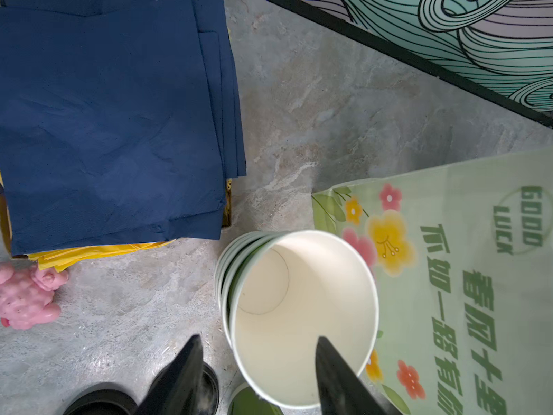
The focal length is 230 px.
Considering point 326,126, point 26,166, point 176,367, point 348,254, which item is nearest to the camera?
point 176,367

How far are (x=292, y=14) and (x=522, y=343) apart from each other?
16.46 inches

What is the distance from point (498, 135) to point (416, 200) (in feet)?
1.537

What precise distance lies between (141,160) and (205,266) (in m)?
0.144

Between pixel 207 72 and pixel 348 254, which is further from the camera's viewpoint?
pixel 207 72

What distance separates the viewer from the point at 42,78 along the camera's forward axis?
7.85 inches

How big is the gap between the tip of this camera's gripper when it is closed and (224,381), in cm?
27.6

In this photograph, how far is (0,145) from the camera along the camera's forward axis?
0.186 metres

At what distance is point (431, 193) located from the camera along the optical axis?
0.577 feet

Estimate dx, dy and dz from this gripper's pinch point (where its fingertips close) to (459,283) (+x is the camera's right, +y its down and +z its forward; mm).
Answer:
(129, -6, 71)

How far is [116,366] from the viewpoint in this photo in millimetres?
262

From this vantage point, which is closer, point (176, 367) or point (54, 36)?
point (176, 367)

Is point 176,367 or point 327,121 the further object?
point 327,121

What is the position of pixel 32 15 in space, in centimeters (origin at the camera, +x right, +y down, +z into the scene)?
(-21.8, -16.1, 19.5)

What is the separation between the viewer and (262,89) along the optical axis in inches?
13.24

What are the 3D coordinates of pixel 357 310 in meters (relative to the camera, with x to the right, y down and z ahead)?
(0.050, 0.061, 0.151)

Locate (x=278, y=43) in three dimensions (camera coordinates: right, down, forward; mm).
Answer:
(2, -223, 347)

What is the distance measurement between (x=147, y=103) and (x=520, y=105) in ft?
2.449

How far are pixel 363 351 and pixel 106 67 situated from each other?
312 millimetres

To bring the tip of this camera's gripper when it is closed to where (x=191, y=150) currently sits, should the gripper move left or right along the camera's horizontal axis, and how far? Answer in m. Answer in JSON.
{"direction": "left", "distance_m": 0.083}

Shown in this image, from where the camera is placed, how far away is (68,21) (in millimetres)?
207

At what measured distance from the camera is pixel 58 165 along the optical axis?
0.206m

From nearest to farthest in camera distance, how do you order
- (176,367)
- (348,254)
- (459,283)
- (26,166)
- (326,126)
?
1. (176,367)
2. (348,254)
3. (459,283)
4. (26,166)
5. (326,126)

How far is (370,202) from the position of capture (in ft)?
0.772

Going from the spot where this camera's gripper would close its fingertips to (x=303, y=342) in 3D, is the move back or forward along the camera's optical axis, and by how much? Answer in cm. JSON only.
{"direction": "forward", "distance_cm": 8.2}

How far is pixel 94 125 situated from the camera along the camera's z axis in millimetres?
220

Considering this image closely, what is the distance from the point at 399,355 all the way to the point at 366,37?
0.445 meters
